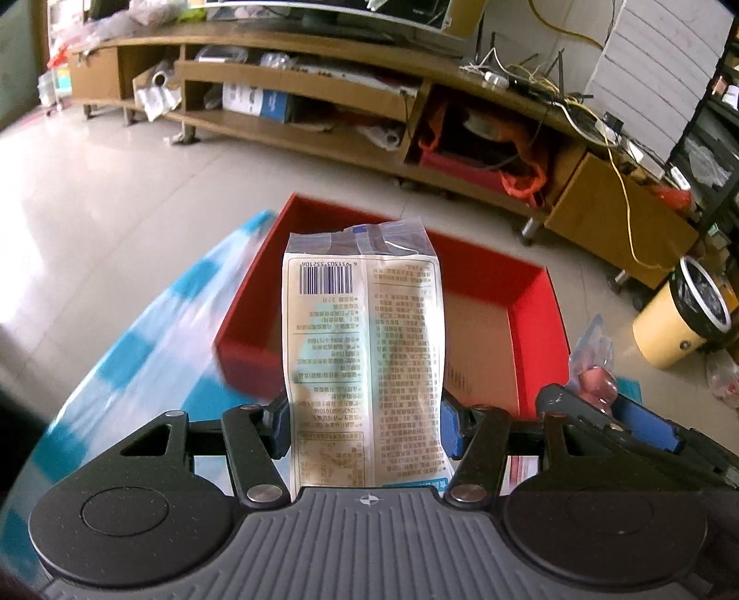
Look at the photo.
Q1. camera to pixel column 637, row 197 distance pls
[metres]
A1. 0.604 metres.

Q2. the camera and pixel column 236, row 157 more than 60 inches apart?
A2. Nope.

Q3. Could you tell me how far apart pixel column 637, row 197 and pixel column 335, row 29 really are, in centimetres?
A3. 90.3 centimetres.

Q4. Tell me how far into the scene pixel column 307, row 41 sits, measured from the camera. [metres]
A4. 0.630 metres.

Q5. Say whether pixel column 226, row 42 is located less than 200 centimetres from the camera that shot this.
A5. Yep.

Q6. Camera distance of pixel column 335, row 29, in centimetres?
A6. 72.2 centimetres.

